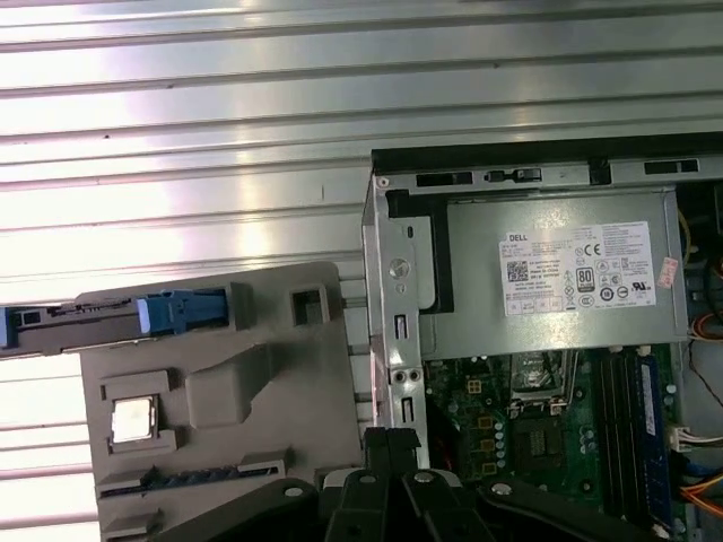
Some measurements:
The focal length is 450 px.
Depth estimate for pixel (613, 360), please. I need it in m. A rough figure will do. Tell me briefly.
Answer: In camera coordinates, pixel (613, 360) has a depth of 0.36 metres.
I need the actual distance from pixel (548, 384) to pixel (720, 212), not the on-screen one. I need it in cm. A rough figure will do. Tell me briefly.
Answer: The distance from pixel (548, 384) to pixel (720, 212) is 18 centimetres.
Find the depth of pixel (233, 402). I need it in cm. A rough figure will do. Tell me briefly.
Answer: Pixel (233, 402) appears at a camera distance of 23 centimetres.
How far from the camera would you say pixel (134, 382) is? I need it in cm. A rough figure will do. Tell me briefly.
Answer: Pixel (134, 382) has a depth from the camera of 36 centimetres.
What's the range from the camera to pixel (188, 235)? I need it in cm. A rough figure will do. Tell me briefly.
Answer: Measured from the camera, pixel (188, 235) is 38 centimetres away.
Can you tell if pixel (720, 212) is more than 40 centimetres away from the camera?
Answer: No
